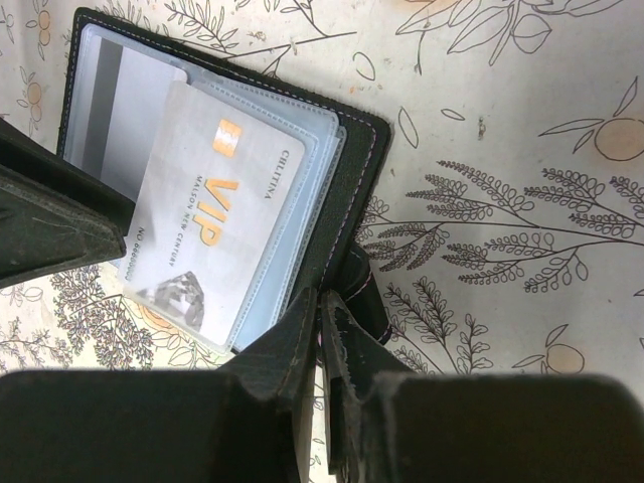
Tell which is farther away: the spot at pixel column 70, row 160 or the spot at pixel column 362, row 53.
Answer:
spot at pixel column 70, row 160
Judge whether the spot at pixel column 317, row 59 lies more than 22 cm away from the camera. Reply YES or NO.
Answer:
NO
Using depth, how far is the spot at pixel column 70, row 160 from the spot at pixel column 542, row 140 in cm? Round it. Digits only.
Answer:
20
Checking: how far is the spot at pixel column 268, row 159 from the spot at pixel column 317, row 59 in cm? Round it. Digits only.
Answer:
4
